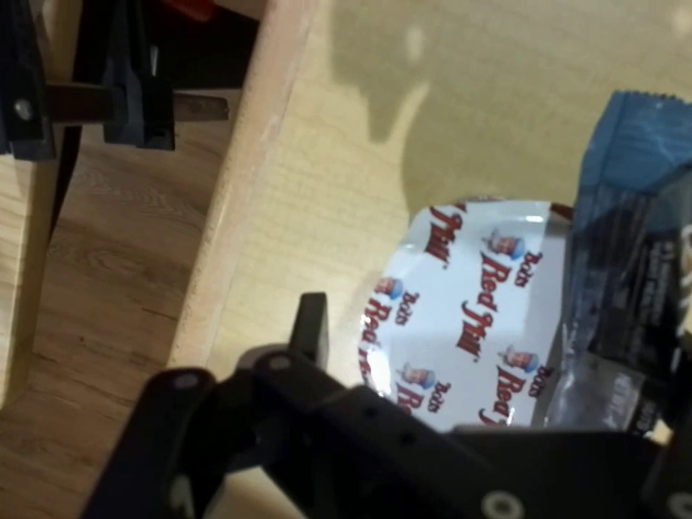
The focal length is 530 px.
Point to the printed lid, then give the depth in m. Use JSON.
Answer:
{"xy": [468, 305], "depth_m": 0.162}

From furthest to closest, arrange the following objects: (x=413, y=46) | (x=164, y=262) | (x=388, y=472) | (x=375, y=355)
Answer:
1. (x=164, y=262)
2. (x=413, y=46)
3. (x=375, y=355)
4. (x=388, y=472)

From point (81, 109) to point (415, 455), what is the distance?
0.754ft

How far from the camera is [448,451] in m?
0.079

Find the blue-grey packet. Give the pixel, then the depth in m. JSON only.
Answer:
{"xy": [634, 238], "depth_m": 0.117}

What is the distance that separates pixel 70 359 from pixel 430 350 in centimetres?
125.8

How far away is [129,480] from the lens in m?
0.084

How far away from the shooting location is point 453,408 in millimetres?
173

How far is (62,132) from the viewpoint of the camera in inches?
9.88

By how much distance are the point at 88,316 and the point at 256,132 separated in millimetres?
1100

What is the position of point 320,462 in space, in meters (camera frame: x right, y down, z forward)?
(-0.005, 0.037, 0.096)

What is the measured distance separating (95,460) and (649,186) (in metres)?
1.457

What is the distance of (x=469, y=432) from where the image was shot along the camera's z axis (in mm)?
97

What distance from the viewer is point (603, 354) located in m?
0.130

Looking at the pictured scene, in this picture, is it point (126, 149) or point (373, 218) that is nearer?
point (373, 218)

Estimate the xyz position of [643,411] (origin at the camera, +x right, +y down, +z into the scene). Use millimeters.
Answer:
(75, 39, 130)

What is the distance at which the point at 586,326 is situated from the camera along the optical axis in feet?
0.430

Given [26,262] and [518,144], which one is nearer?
[518,144]

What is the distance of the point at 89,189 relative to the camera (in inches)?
43.11
